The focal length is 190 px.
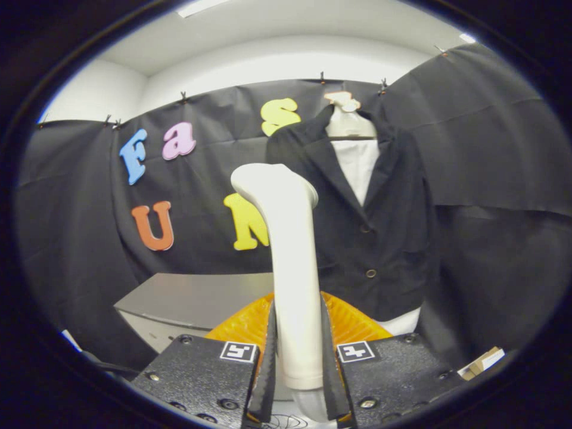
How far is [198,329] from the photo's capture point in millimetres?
342

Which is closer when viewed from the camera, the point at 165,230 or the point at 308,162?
the point at 308,162

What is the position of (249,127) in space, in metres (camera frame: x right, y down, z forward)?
(-0.191, -0.495, 0.857)

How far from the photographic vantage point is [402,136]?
0.424 m

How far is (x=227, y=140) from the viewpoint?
85.8 cm

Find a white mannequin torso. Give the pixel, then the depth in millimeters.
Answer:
[356, 163], 418 millimeters

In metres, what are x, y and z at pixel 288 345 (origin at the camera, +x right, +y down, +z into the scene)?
(-0.001, 0.091, 0.091)

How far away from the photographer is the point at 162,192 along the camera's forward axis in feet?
2.847

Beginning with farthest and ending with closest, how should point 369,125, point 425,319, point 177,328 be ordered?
1. point 425,319
2. point 369,125
3. point 177,328

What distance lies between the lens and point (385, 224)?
410 mm

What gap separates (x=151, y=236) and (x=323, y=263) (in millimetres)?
985

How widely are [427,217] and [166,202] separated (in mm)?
1121

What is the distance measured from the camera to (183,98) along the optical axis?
2.550ft

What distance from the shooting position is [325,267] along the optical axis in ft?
1.336

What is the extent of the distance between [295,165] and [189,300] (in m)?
0.525

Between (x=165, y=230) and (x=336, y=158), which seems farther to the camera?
(x=165, y=230)

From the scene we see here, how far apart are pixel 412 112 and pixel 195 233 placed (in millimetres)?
1278

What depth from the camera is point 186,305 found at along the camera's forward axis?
0.438 m
